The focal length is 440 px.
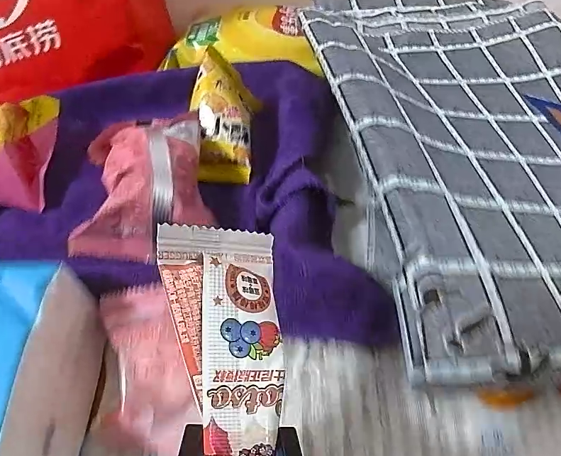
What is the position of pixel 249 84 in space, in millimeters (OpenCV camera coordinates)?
(-21, -108, 316)

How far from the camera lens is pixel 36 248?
241 millimetres

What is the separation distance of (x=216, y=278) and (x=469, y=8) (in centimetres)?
34.7

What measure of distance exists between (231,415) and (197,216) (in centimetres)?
12.4

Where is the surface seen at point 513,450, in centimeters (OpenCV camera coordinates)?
(9.9, 8.4, 14.4)

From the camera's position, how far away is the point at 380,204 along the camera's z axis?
0.19 metres

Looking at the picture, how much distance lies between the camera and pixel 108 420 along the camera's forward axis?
16.4 centimetres

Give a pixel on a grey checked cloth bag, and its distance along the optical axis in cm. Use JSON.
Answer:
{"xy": [515, 186], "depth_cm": 21.9}

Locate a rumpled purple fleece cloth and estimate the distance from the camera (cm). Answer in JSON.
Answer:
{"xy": [110, 278], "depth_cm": 17.8}

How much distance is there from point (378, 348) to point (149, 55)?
0.29 metres

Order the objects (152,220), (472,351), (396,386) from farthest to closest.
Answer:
1. (152,220)
2. (396,386)
3. (472,351)

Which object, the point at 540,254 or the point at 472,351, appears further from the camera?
the point at 540,254

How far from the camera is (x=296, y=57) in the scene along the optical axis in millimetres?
333

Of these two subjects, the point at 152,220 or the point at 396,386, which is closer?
the point at 396,386

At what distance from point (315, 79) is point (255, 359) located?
240 millimetres

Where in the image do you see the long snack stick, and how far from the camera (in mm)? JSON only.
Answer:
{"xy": [232, 356], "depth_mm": 109}

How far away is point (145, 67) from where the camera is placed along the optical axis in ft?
1.10

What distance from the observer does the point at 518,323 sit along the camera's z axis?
0.15 metres

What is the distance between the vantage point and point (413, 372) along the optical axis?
0.547ft

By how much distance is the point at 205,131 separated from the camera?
0.833ft
